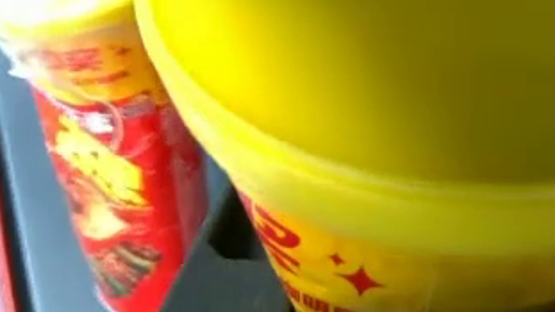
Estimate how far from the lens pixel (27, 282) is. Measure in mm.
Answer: about 362 mm
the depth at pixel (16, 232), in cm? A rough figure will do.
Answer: about 38 cm
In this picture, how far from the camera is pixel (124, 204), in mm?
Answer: about 256 mm
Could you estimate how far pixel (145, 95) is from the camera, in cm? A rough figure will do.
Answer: about 21 cm
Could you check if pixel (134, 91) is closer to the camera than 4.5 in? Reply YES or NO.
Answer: NO
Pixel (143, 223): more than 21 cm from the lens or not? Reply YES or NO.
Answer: YES
